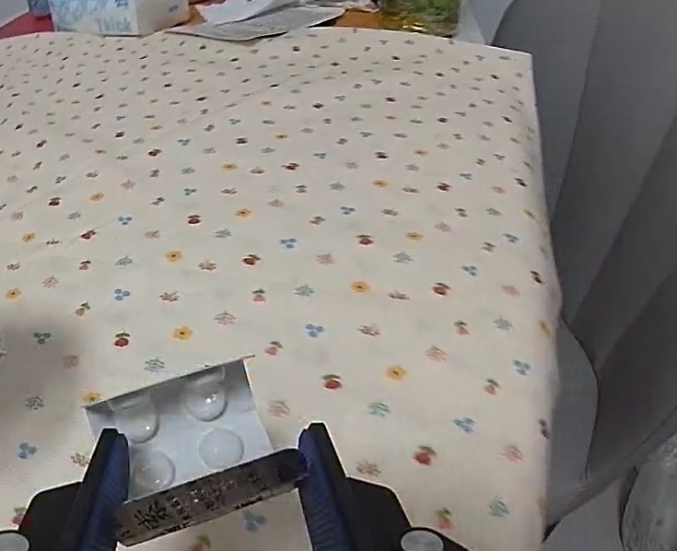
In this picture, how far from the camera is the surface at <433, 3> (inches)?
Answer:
Maybe 20.7 inches.
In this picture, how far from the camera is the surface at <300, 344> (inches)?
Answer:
Maybe 9.1 inches.
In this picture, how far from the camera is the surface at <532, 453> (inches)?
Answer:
Maybe 7.8 inches.
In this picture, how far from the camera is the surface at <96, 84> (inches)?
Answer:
Maybe 17.2 inches.
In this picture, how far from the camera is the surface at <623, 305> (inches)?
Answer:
Maybe 22.8 inches.
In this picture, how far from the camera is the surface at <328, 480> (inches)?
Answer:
Maybe 3.8 inches.
